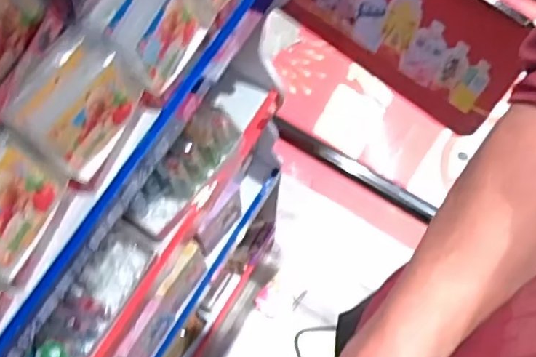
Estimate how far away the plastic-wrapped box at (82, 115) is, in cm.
44.8
